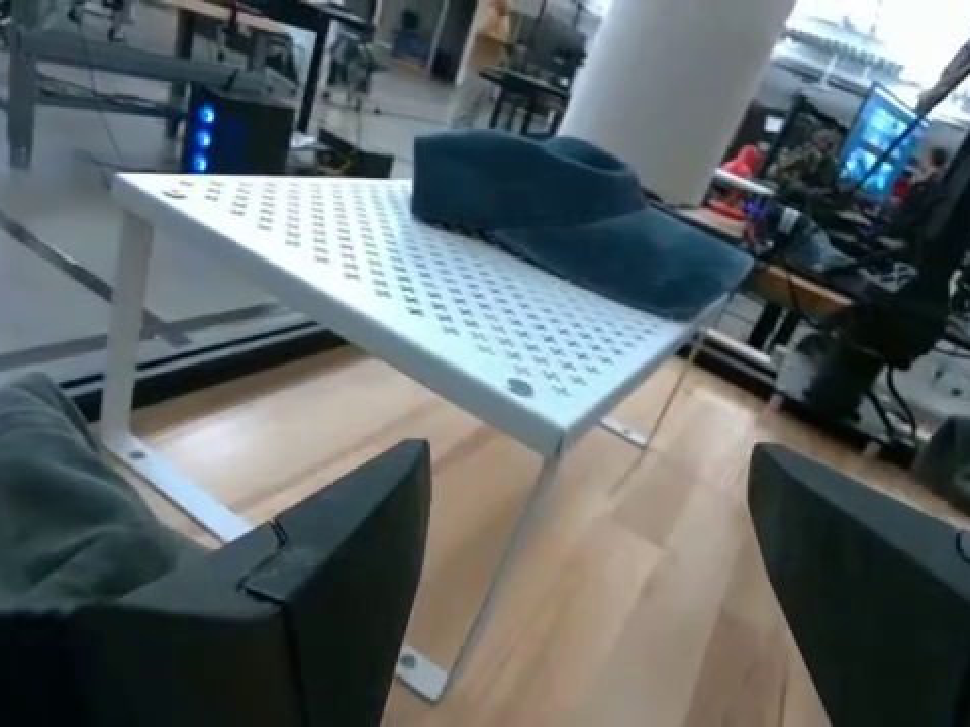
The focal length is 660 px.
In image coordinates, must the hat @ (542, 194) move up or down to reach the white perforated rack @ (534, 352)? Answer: Down.
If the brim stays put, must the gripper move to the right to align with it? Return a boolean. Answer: True
